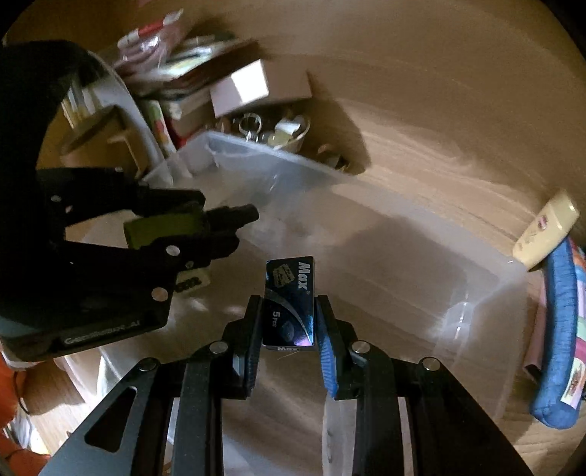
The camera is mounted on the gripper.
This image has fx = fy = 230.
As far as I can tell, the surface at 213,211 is 12.8 cm from the camera.
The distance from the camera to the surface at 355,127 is 21.3 cm.
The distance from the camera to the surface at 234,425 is 11.0 cm.
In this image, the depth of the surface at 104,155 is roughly 17.7 cm.
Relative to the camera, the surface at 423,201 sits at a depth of 22.2 cm.
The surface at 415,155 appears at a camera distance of 19.9 cm.
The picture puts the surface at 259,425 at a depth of 11.0 cm.
